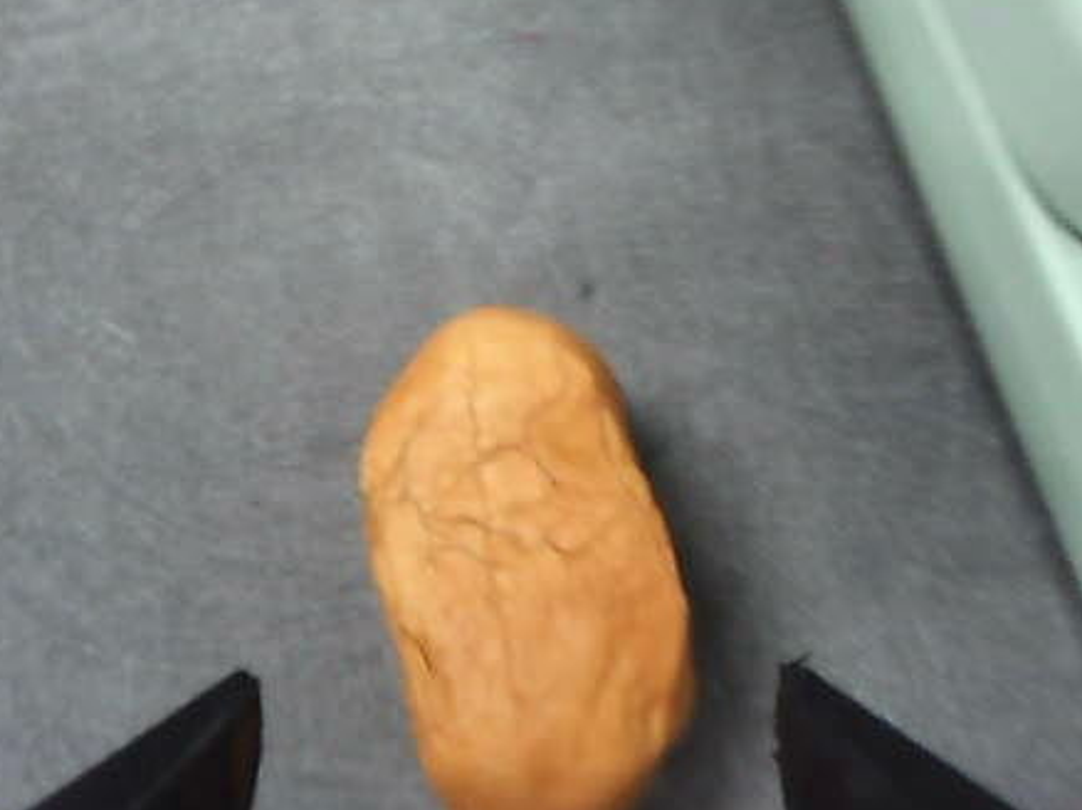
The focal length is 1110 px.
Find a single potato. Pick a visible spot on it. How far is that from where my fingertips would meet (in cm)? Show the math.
Where the fingertips would meet: pixel (525, 705), depth ~ 12.3 cm
Single potato: pixel (527, 571), depth ~ 17.4 cm
Ahead = object depth - fingertip depth = 17.4 - 12.3 = 5.1 cm
Right of the fingertips ~ 0.1 cm
Down from the fingertips ~ -0.9 cm
Straight-line distance = sqrt(ahead**2 + right**2 + down**2) = sqrt(5.1**2 + 0.1**2 + (-0.9)**2) = 5.2 cm
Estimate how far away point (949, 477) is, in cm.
22.9
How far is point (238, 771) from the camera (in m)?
0.111
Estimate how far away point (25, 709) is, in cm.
21.0
